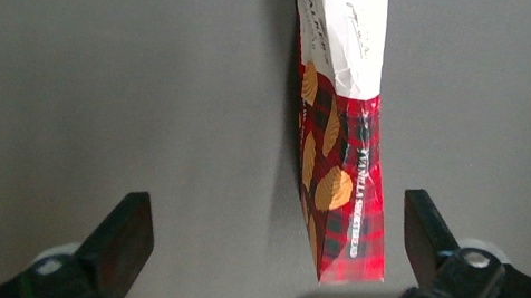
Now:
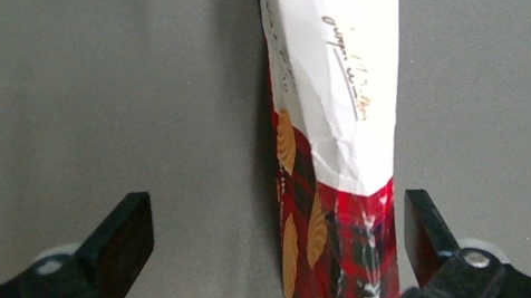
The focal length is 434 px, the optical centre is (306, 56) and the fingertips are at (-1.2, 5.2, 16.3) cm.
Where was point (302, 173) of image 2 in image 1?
[321, 102]
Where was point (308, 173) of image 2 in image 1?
[326, 100]
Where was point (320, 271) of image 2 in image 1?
[334, 151]
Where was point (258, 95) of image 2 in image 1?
[289, 53]
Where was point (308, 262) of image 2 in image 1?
[323, 155]
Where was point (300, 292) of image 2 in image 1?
[317, 174]
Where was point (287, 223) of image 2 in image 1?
[307, 139]
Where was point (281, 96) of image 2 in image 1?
[309, 52]
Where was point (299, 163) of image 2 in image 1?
[319, 96]
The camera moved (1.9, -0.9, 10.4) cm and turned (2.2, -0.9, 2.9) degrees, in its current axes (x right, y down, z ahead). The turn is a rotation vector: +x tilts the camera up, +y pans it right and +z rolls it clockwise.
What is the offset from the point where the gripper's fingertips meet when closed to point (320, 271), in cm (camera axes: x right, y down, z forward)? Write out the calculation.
Match in image 1: (334, 151)
Lens distortion: small
Without the rotation = (334, 151) rotated by (-2.2, 0.9, -2.9) degrees = (346, 167)
Disparity in y = 167 - 271 = -104 px
Pixels from centre = 167 - 56 = 111 px
Depth = (focal length * move down - pixels from centre * move ahead) / disparity = (434 * (-0.9) - 111 * 10.4) / (-104) = (-390.6 - 1154.4) / (-104) = -1545 / (-104) = 14.9 cm
Right of the camera = (x - centre x) * depth / focal length = (320 - 306) * 14.9 / 434 = 0.5 cm
Down from the camera = (y - centre y) * depth / focal length = (271 - 56) * 14.9 / 434 = 7.4 cm
From the fingertips = (right, down, depth) - fingertips = (0.5, 7.4, 14.9) - (-1.2, 5.2, 16.3) = (1.7, 2.2, -1.4) cm
Would closing now pinch that exact spot? no
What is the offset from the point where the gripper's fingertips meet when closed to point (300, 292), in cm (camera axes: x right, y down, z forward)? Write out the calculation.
Match in image 1: (317, 174)
Lens distortion: small
Without the rotation = (317, 174) rotated by (-2.2, 0.9, -2.9) degrees = (330, 191)
Disparity in y = 191 - 292 = -101 px
Pixels from centre = 191 - 56 = 135 px
Depth = (focal length * move down - pixels from centre * move ahead) / disparity = (434 * (-0.9) - 135 * 10.4) / (-101) = (-390.6 - 1404) / (-101) = -1794.6 / (-101) = 17.8 cm
Right of the camera = (x - centre x) * depth / focal length = (300 - 306) * 17.8 / 434 = -0.2 cm
Down from the camera = (y - centre y) * depth / focal length = (292 - 56) * 17.8 / 434 = 9.7 cm
From the fingertips = (right, down, depth) - fingertips = (-0.2, 9.7, 17.8) - (-1.2, 5.2, 16.3) = (1.0, 4.5, 1.5) cm
Would closing now pinch that exact spot? no
